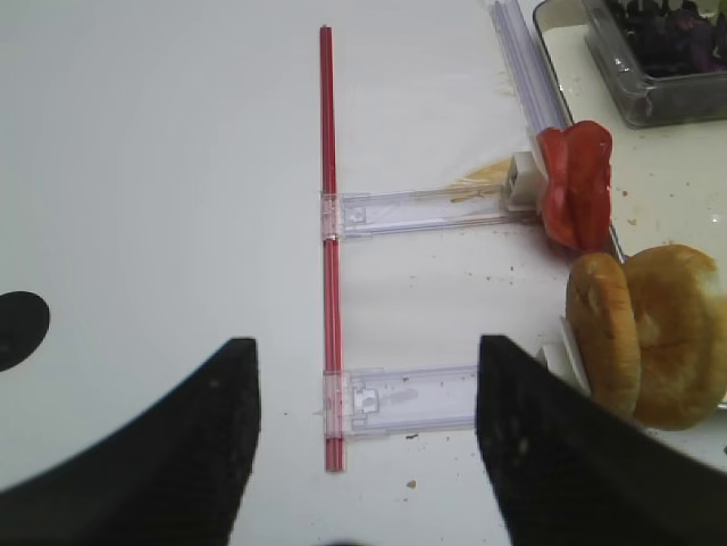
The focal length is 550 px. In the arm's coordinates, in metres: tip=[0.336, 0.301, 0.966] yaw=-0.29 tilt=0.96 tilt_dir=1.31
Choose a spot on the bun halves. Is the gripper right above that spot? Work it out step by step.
Bun halves: at (654, 337)
Going straight down, the gripper lands at: (378, 521)
Gap right in the image ≈ 0.139 m
Gap up in the image ≈ 0.071 m
Image right, in the arm's axes = (cos(yaw), sin(yaw)) = (cos(-0.29), sin(-0.29)) = (0.958, -0.286)
Image up, in the arm's axes = (-sin(yaw), cos(yaw)) = (0.286, 0.958)
Move = gap right × image right + gap up × image up = 0.139 × (0.958, -0.286) + 0.071 × (0.286, 0.958) = (0.153, 0.028) m
Target = tip + move = (0.336, 0.301) + (0.153, 0.028) = (0.489, 0.329) m
Length of the move = √(0.153² + 0.028²) = 0.156 m
Lined up (within 0.02 m)? 0.156 ≥ 0.02, so no
